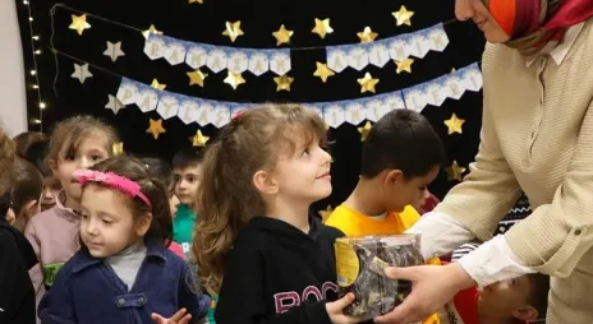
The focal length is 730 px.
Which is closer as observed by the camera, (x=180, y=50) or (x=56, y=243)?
(x=56, y=243)

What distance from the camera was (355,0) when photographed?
453cm

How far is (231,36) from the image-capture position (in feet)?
14.9

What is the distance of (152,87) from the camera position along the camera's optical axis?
451 cm

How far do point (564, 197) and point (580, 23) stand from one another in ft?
1.09

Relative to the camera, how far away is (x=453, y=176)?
182 inches

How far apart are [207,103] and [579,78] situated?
3.39 metres

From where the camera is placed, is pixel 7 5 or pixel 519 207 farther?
pixel 7 5

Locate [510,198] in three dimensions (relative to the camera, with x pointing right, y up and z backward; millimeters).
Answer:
(490, -83, -1636)

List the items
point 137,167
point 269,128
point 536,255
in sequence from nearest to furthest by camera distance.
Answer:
point 536,255 < point 269,128 < point 137,167

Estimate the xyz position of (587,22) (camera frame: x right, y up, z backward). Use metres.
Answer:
(0.54, 0.26, -1.33)

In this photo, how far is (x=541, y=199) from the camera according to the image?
1460 millimetres

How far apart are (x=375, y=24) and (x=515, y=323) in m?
2.79

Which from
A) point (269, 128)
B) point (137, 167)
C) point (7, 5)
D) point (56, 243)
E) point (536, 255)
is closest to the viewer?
point (536, 255)

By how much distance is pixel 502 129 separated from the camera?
1.49m

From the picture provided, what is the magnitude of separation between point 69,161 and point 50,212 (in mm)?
315

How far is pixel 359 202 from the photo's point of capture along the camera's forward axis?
234 centimetres

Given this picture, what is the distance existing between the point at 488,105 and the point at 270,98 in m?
3.07

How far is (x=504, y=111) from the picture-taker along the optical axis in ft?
4.89

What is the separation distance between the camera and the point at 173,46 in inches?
177

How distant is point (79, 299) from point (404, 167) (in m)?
1.04

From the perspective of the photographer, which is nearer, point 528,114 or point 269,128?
point 528,114

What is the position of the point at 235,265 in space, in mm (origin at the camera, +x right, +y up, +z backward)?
(-136, -234, -1635)
